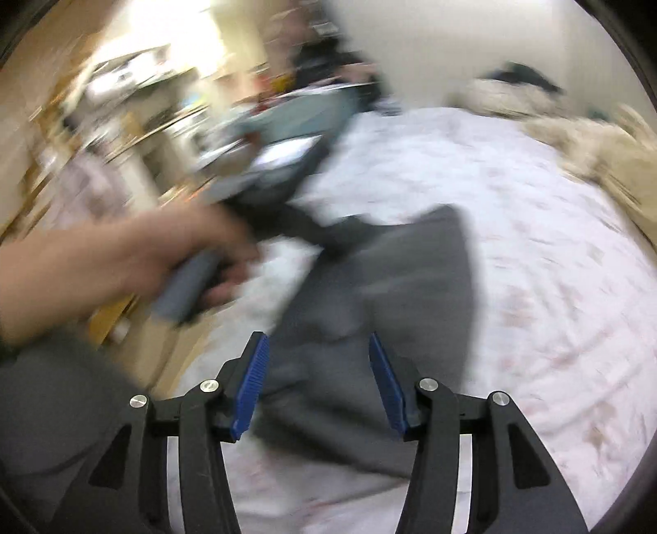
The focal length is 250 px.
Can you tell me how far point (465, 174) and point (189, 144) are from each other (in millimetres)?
2769

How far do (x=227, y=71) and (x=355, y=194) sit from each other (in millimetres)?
2841

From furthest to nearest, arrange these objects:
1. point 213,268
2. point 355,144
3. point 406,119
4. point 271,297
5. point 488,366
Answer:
point 406,119 > point 355,144 > point 271,297 > point 488,366 > point 213,268

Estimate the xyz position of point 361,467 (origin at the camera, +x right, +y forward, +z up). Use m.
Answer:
(0.039, 0.180, -0.179)

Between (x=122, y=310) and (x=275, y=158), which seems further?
(x=122, y=310)

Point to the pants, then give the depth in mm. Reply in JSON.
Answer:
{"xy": [382, 288], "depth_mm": 271}

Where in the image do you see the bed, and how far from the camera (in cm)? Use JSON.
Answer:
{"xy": [424, 164], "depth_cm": 57.9}

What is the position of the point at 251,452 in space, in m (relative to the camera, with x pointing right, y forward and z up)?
(-0.073, 0.219, -0.196)

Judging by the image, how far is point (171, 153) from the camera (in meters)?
2.158

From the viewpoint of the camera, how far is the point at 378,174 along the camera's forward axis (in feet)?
1.890

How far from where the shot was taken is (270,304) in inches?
14.09

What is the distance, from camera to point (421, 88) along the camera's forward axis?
1.142m

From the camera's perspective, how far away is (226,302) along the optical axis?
19.7 cm

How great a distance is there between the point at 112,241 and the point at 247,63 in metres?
3.237

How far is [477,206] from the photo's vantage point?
1.377 feet

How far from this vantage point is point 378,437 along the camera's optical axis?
184mm

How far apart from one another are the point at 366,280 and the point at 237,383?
0.221 meters

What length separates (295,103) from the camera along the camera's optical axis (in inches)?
21.47

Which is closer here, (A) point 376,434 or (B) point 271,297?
(A) point 376,434
